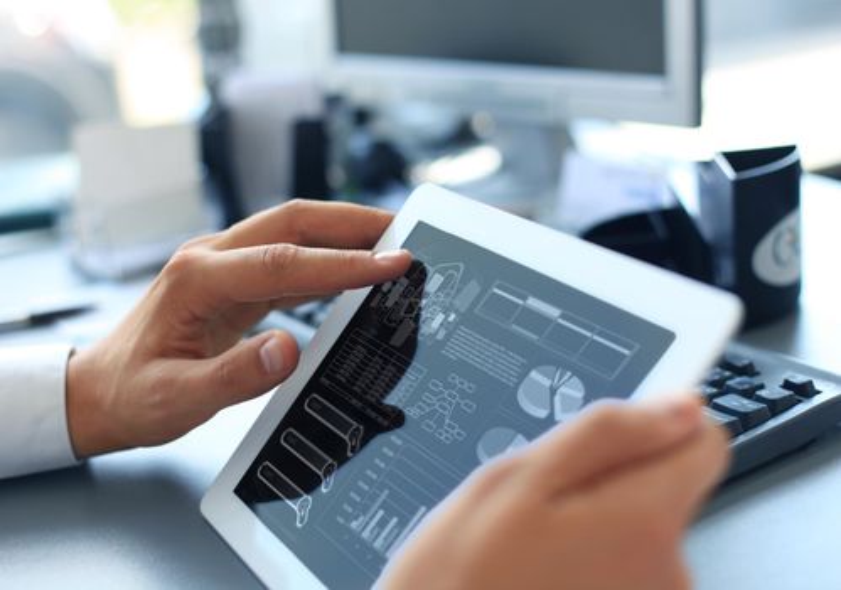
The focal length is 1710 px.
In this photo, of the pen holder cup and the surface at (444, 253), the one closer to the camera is the surface at (444, 253).
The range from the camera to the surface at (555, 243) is 750 mm.
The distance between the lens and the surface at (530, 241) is 761 mm.
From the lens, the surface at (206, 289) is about 841 mm away.
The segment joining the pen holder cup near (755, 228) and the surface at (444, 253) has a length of 228 mm.
